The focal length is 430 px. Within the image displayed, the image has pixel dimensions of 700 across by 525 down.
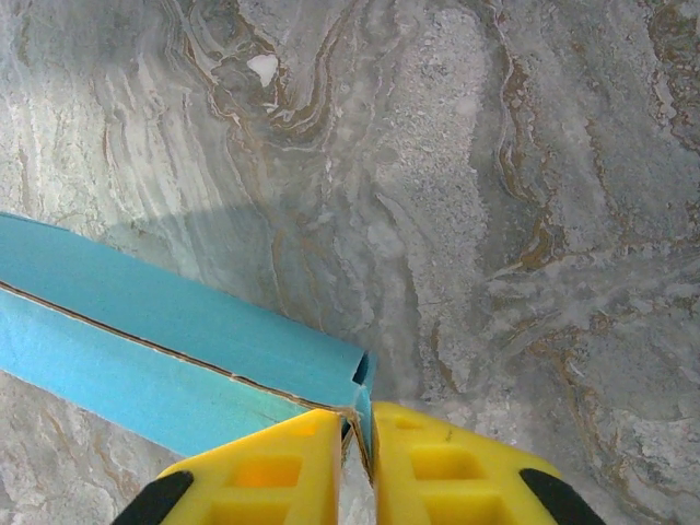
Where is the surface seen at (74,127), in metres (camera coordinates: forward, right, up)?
(0.274, -0.179, 0.088)

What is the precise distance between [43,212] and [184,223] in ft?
0.312

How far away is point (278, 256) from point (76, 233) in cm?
13.1

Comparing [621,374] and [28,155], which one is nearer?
[621,374]

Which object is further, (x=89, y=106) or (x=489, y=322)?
(x=89, y=106)

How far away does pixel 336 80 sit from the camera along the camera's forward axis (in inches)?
10.29

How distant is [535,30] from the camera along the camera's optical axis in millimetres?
254

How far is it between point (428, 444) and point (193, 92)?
0.267 metres

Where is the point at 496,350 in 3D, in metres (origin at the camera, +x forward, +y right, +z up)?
(0.232, 0.079, -0.048)

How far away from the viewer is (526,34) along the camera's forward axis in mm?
254

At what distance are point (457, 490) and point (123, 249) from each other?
0.257 meters

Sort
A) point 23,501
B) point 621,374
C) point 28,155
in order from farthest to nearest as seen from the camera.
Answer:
point 28,155, point 23,501, point 621,374

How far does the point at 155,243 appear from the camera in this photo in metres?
0.259

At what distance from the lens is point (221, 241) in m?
0.255

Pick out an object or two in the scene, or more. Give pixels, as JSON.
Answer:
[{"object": "box", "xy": [165, 329]}]

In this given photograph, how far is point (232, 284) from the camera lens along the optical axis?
0.251m

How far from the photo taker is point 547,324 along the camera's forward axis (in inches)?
9.12

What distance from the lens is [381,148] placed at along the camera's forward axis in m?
0.253
